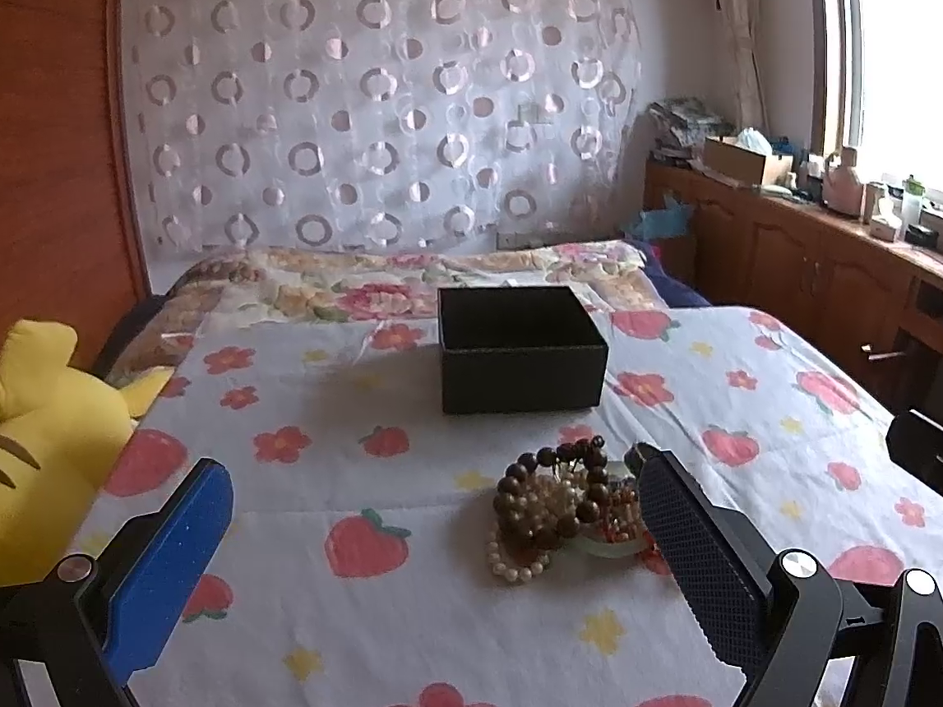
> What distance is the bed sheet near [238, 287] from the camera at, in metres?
1.242 metres.
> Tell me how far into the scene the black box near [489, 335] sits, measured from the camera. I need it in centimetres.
47.7 centimetres.
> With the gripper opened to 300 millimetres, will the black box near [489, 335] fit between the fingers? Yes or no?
Yes.
